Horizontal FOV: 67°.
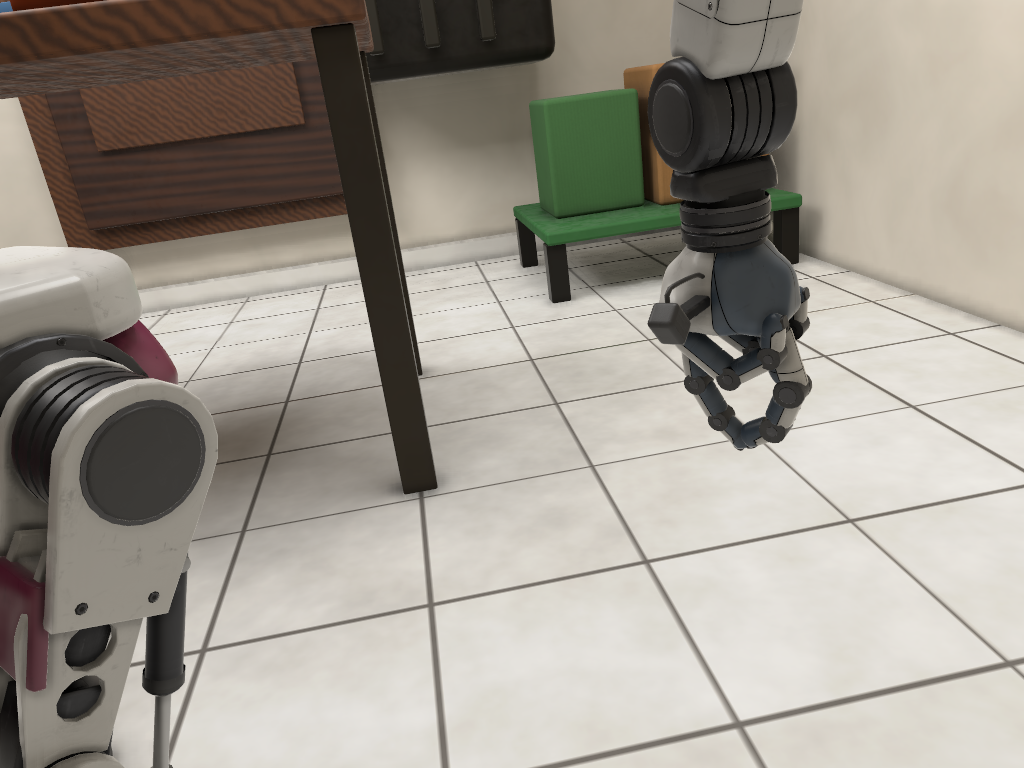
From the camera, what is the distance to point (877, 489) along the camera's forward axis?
45.42 inches

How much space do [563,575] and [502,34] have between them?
2.03 metres

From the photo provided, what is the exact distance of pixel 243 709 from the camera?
889mm

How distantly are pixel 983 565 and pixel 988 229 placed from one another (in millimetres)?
1047

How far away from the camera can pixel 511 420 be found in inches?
61.59

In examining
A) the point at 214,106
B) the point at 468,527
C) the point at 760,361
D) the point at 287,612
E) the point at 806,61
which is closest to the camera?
the point at 760,361

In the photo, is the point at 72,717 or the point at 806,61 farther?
the point at 806,61

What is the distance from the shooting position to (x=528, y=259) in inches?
112.10

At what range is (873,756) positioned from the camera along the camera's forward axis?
0.72 metres

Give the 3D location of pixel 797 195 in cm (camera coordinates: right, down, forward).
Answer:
(86.7, -57.3, 232.9)

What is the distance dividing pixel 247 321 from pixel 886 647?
2.27 m

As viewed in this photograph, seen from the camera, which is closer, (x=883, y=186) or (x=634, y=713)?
(x=634, y=713)

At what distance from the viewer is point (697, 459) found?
4.303 feet

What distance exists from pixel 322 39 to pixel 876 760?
42.76 inches

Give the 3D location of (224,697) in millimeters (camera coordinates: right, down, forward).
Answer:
(-342, 373, 912)

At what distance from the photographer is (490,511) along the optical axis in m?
1.24

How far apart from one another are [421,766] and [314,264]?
2.50 meters

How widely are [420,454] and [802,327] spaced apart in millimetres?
857

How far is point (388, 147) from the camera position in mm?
2952

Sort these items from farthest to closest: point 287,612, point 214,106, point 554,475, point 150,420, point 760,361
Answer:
point 214,106, point 554,475, point 287,612, point 760,361, point 150,420

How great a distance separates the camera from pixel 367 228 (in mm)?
1161

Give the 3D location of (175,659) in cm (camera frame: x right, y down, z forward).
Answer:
(-22.5, 18.5, 51.4)

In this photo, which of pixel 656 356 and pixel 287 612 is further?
pixel 656 356
